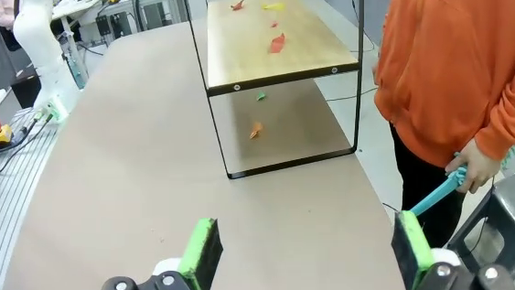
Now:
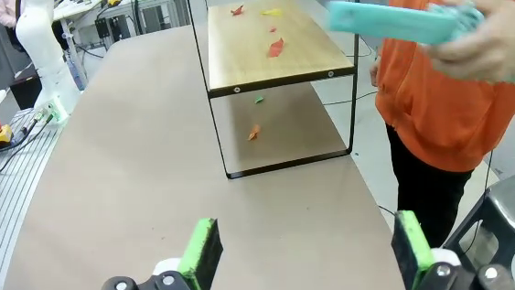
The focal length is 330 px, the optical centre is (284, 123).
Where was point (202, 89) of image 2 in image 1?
[201, 87]
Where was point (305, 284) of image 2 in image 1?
[308, 288]
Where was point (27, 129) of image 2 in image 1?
[27, 128]
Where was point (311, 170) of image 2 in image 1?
[314, 170]
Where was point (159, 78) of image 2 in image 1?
[159, 75]
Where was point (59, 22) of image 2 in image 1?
[60, 20]
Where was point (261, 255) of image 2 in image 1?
[263, 259]
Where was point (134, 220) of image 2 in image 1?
[133, 223]
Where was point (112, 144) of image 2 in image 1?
[111, 143]
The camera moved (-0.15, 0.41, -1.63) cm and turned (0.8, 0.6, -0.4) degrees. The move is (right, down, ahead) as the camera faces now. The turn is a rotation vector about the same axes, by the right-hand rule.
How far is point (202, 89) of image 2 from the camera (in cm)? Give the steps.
In image 1: (201, 87)
Lens distortion: small
With the camera's turn undone = (201, 87) rotated by (-0.8, -0.6, 0.4) degrees = (198, 91)
Parallax in x = 198 - 202 = -4 px, too small to triangulate
Depth by eye ≈ 74.6 cm
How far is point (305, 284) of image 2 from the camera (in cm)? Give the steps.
In image 1: (308, 288)
Lens distortion: too large to triangulate
Depth by eye ≈ 36.3 cm
